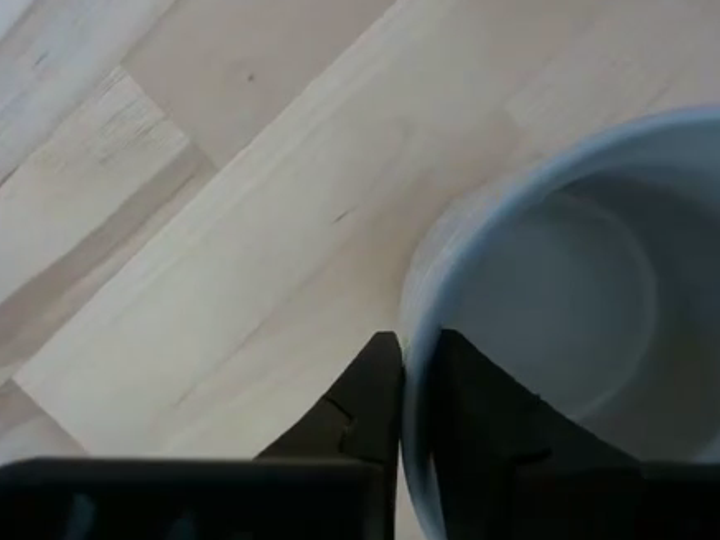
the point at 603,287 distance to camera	0.164 m
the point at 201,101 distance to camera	0.170 m
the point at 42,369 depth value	0.184 m
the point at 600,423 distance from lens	0.161 m
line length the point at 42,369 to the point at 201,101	0.108 m
